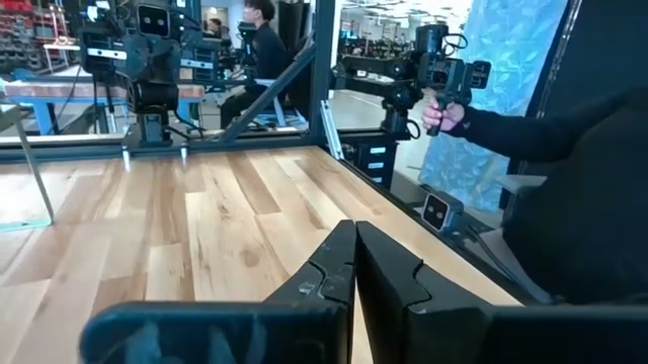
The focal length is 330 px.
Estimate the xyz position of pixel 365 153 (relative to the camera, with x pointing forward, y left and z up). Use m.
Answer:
(0.887, -0.105, 0.087)

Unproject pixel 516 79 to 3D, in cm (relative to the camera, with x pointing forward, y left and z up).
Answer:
(212.4, -124.5, 69.3)

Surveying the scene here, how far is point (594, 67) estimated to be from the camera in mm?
1794

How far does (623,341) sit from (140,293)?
1.224ft

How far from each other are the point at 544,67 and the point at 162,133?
2213mm

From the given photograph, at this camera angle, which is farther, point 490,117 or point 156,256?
point 490,117

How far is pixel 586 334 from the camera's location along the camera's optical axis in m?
0.035

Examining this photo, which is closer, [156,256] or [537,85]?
[156,256]

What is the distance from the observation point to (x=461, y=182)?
2.737 metres

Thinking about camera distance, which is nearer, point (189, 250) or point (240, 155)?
point (189, 250)

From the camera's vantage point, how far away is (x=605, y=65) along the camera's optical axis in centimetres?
175.2

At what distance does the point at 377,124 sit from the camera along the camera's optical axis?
3.197 ft

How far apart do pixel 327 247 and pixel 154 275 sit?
334 mm

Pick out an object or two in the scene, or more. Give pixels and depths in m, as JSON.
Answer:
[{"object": "person", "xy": [567, 152], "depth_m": 0.731}]

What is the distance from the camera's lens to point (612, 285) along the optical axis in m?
0.558

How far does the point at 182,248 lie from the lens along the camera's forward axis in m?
0.398

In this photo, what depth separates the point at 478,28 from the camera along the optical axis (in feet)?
7.497

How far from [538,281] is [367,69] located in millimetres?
667
